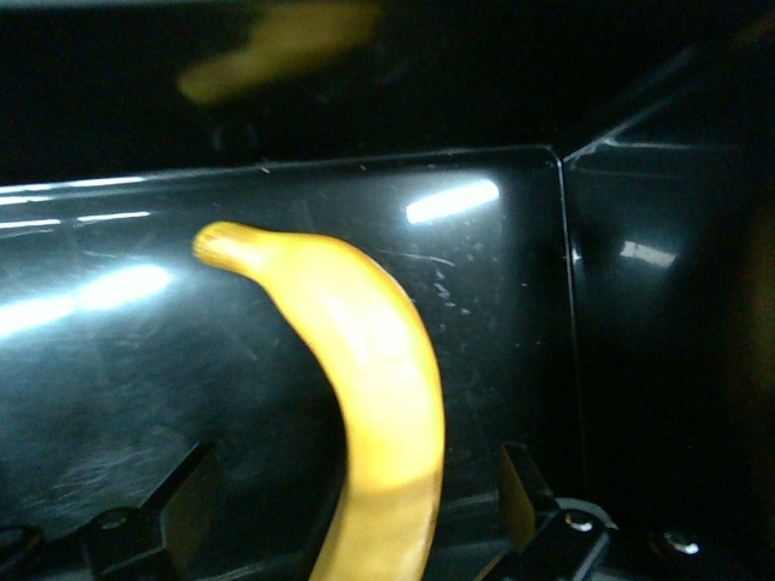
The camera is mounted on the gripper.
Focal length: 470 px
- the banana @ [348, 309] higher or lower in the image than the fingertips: higher
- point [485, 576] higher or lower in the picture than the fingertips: lower
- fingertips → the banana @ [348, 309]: 2 inches
